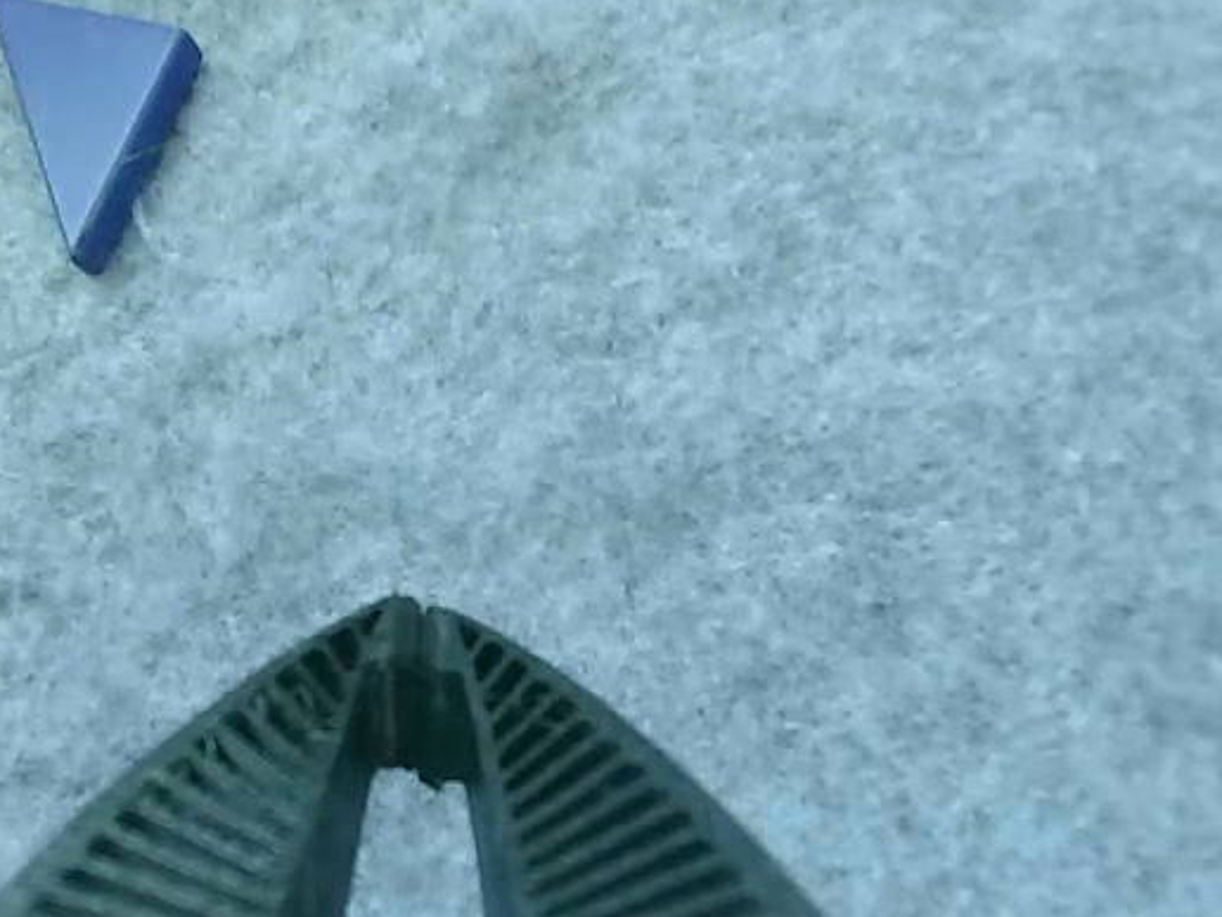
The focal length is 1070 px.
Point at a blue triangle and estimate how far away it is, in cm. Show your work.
Pixel: (103, 81)
Opposite edges: (34, 137), (189, 87)
Apparent size = √((189 − 34)² + (137 − 87)²) = 163 px
Physical size ≈ 2.9 cm
Depth = focal length × physical size ÷ apparent size = 1070 × 2.9 ÷ 163 = 19.0 cm
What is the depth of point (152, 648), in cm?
16.5
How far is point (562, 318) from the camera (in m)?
0.167
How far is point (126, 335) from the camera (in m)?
0.185
